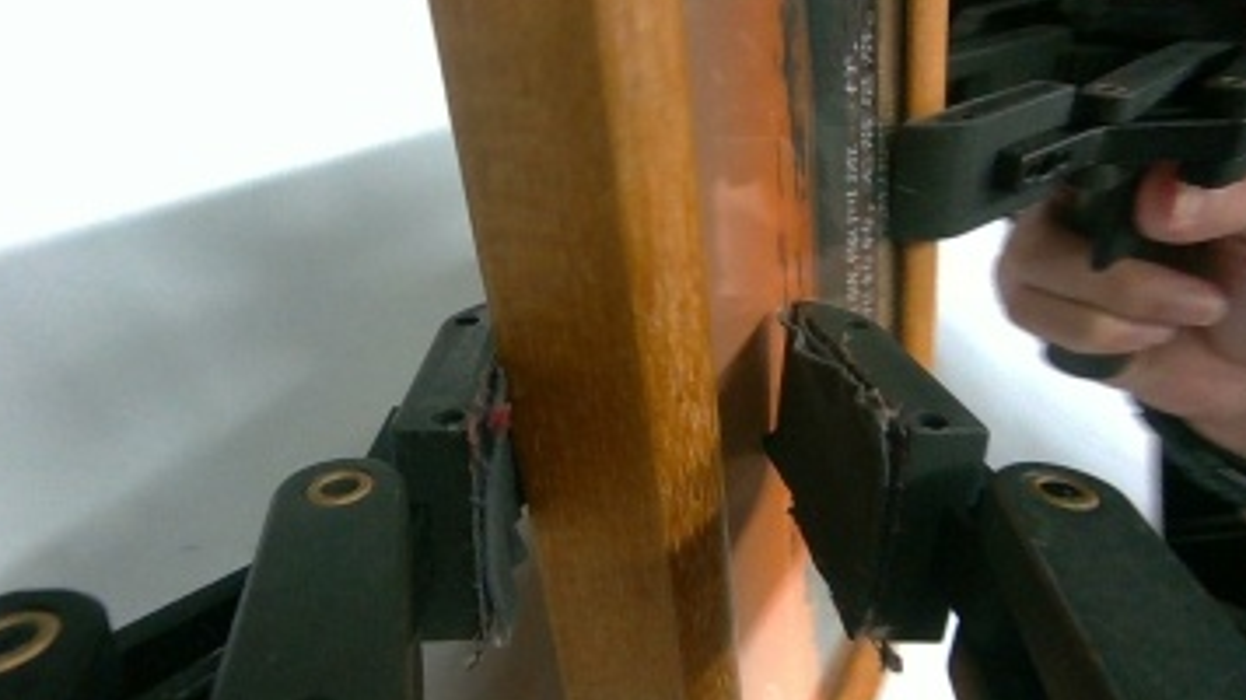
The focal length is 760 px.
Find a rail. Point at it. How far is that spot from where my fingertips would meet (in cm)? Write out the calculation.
Where the fingertips would meet: pixel (649, 390), depth ≈ 11.4 cm
Rail: pixel (596, 271), depth ≈ 7.3 cm
Forward = object depth - fingertip depth = 7.3 - 11.4 = -4.1 cm
Right of the fingertips ≈ -0.8 cm
Down from the fingertips ≈ -1.4 cm
Distance = √(forward² + right² + down²) = √((-4.1)² + (-0.8)² + (-1.4)²) = 4.4 cm
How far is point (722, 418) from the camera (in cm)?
9.5
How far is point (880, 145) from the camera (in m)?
0.150
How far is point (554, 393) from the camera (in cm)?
8.0
